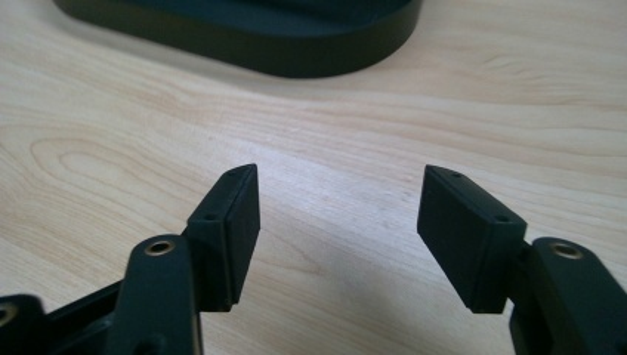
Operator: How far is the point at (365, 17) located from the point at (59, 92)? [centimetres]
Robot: 19.9
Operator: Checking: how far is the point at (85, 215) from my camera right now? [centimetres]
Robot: 15.3
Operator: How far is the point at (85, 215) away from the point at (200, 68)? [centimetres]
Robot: 10.5
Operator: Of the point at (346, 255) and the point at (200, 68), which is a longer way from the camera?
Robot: point at (200, 68)
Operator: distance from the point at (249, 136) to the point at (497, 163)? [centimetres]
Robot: 12.6
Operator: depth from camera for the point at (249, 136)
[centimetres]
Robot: 17.2
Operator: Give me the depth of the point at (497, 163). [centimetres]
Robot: 15.7
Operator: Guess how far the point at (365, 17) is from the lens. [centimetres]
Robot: 21.4
